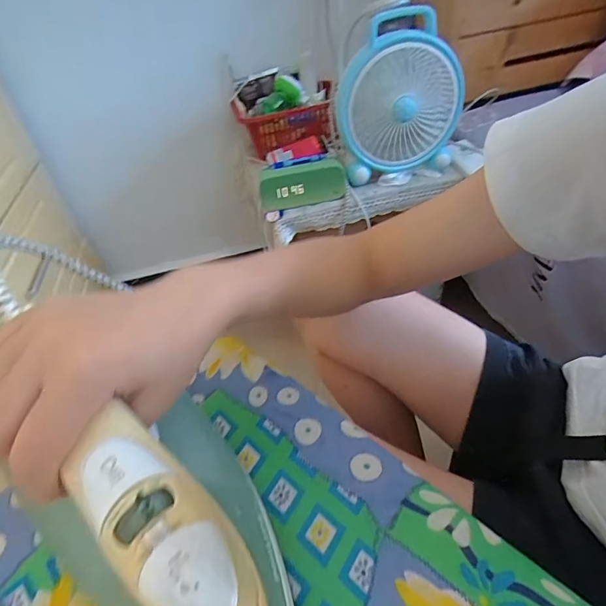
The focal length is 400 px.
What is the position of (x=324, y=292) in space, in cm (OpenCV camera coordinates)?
(1.8, -0.9, 33.4)

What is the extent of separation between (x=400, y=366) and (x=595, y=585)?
263 millimetres

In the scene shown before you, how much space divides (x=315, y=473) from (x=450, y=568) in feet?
0.30

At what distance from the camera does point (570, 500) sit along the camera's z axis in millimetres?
378

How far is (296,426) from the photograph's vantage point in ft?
0.95

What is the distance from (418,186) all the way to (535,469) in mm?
516

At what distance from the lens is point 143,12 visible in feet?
1.63

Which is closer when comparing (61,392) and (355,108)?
(61,392)

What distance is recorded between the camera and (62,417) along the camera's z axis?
0.537 ft

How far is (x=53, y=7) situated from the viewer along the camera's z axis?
22.89 inches

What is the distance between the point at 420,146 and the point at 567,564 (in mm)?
615

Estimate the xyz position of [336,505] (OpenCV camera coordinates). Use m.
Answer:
(0.021, 0.124, 0.247)

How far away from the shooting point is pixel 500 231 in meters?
0.33

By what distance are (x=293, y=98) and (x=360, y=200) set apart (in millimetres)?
280

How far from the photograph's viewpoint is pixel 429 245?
0.34 metres

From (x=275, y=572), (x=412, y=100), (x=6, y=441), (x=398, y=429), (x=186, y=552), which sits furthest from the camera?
(x=412, y=100)

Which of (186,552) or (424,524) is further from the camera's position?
(424,524)

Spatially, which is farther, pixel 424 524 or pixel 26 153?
pixel 26 153

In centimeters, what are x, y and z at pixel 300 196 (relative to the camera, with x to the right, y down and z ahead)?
(-0.4, -18.8, 71.8)

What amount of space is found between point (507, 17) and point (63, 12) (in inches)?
30.25

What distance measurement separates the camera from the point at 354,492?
251mm

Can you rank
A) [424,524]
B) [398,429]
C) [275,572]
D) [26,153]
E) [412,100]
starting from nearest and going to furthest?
[275,572]
[424,524]
[398,429]
[412,100]
[26,153]

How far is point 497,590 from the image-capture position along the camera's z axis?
20.9 cm
